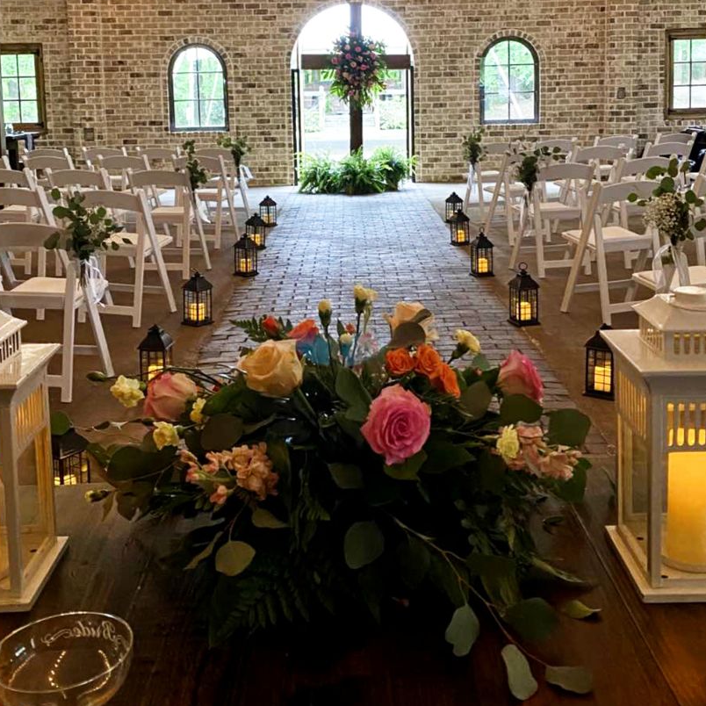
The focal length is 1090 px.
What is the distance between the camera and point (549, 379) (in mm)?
5321

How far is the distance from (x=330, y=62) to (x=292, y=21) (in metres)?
1.17

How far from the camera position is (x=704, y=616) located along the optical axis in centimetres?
144

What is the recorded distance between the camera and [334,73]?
1669 cm

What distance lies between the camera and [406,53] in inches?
697

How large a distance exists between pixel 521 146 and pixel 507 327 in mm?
7204

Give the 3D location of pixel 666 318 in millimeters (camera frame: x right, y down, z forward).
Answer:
(417, -46, 1452)

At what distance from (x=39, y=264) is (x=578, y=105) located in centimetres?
1180

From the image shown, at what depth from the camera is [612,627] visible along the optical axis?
4.65 feet

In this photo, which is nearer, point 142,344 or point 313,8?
point 142,344

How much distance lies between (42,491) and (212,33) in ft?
54.9

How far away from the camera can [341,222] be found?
487 inches

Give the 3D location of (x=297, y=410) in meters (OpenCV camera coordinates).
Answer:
(-0.07, 0.07, 1.41)

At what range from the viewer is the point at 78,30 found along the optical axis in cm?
1731

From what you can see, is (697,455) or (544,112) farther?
(544,112)

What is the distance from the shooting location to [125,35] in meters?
17.4

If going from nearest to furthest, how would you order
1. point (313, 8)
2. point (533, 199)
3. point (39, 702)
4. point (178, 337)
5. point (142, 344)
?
point (39, 702), point (142, 344), point (178, 337), point (533, 199), point (313, 8)

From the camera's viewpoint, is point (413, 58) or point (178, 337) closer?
point (178, 337)

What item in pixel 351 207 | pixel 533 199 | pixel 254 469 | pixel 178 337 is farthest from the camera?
pixel 351 207

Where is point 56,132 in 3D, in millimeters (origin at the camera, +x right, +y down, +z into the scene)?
(-4839, -3606, 17714)

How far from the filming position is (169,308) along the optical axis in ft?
24.5

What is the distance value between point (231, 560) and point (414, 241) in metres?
9.47

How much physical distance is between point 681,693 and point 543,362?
4.55 meters
